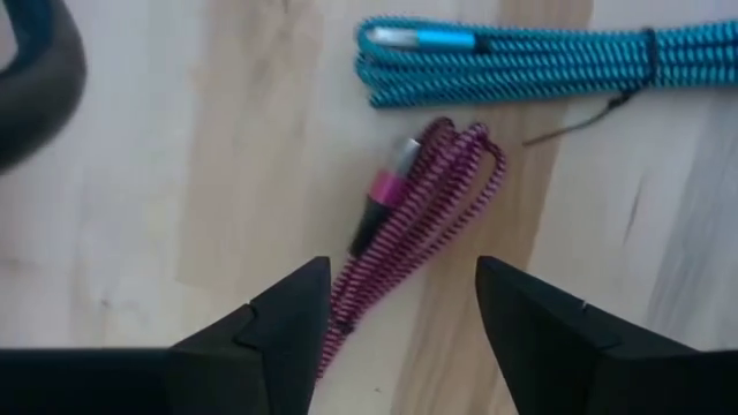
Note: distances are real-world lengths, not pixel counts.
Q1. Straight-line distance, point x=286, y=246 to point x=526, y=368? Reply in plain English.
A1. Point x=286, y=246 and point x=526, y=368 sit about 0.089 meters from each other.

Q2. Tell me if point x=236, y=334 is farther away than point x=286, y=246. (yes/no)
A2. no

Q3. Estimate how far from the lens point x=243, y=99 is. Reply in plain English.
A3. From where the picture was taken, point x=243, y=99 is about 0.132 meters away.

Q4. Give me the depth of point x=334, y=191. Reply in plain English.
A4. The camera sees point x=334, y=191 at a depth of 0.133 meters.

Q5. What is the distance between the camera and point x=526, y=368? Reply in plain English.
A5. In camera coordinates, point x=526, y=368 has a depth of 0.079 meters.

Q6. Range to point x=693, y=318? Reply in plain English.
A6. From the lens, point x=693, y=318 is about 0.125 meters away.

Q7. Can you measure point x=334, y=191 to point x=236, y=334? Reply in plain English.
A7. The segment joining point x=334, y=191 and point x=236, y=334 has a length of 0.076 meters.

